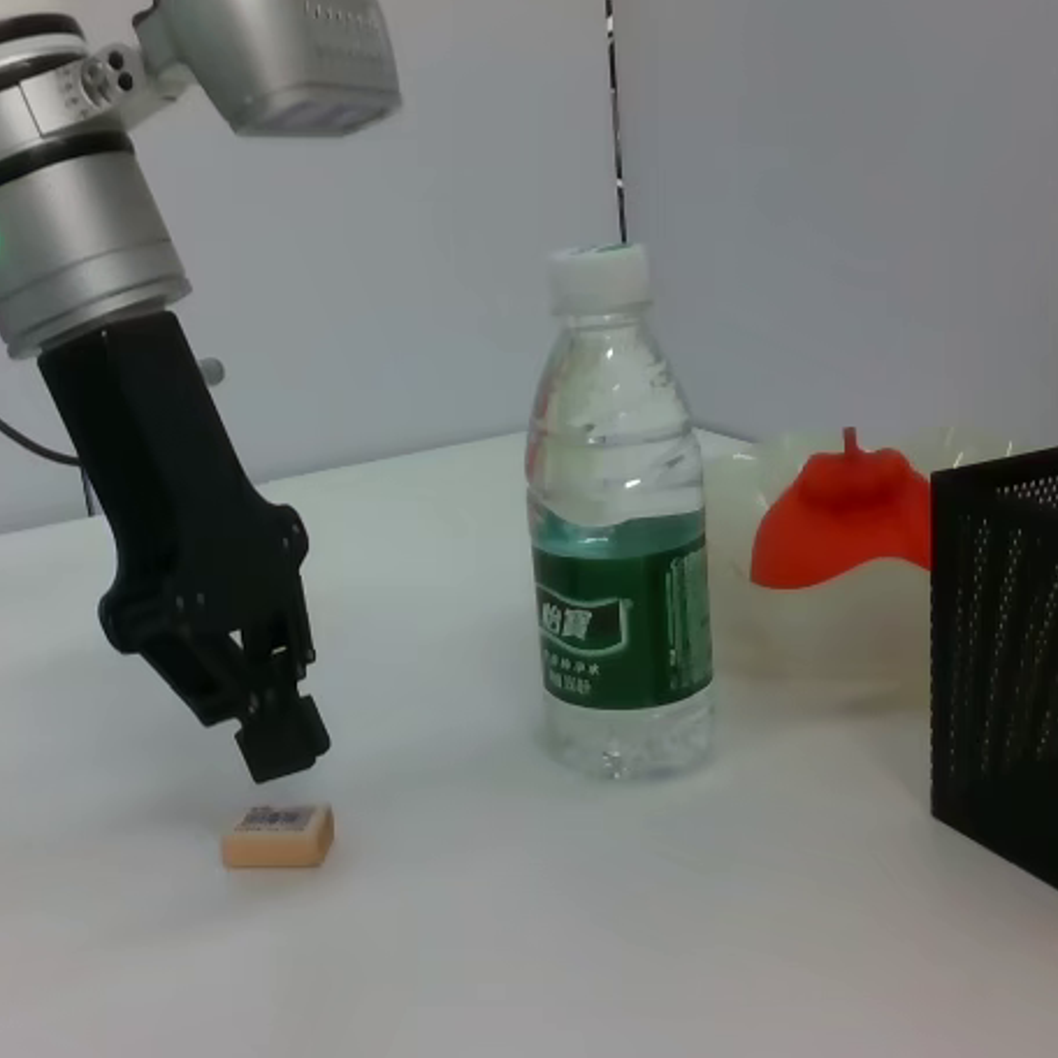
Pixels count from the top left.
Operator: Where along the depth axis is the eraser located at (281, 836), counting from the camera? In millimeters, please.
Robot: I'd say 438 mm.
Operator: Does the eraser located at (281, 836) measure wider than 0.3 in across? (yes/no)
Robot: yes
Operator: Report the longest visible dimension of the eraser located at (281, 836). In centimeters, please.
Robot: Somewhere around 3.4 cm.
